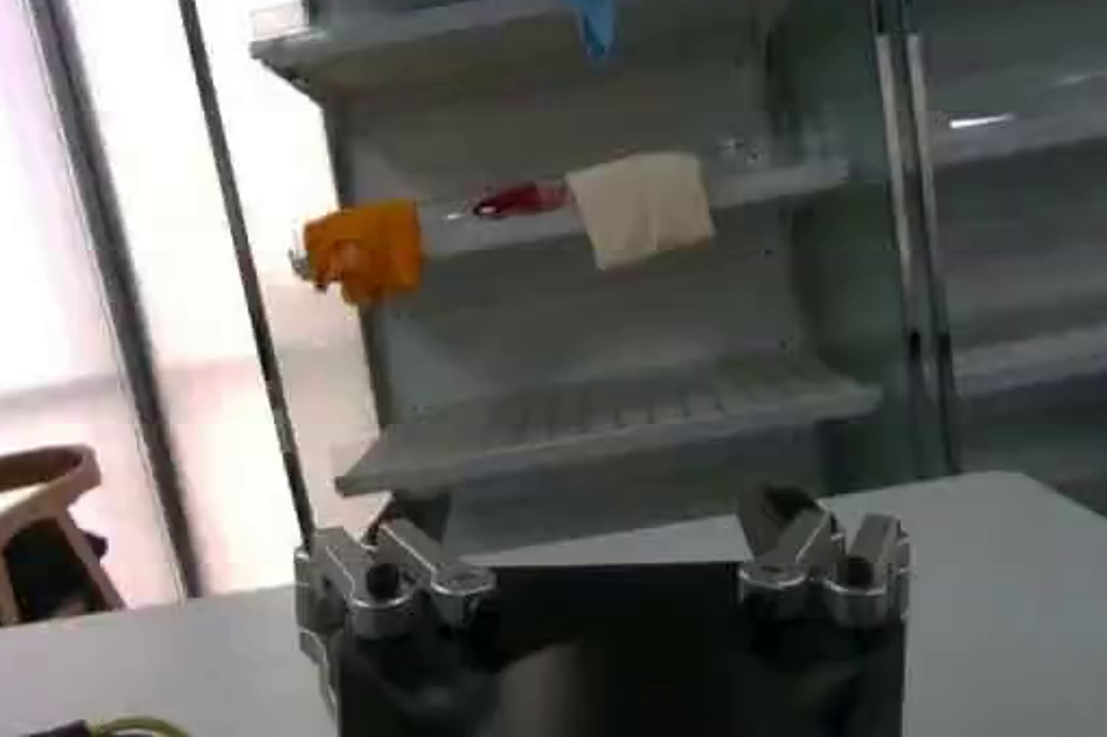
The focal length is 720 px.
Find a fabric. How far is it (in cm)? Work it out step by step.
Location: (640, 194)
Edge pixels: (584, 223), (703, 189)
Size in the image = sqrt((703 - 584)**2 + (223 - 189)**2) = 124 px
Actual size ~ 19.2 cm
Depth = focal length * actual size / size in the image = 720 * 19.2 / 124 = 111.5 cm
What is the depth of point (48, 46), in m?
1.702
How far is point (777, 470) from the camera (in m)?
1.521
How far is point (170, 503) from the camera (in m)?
1.859
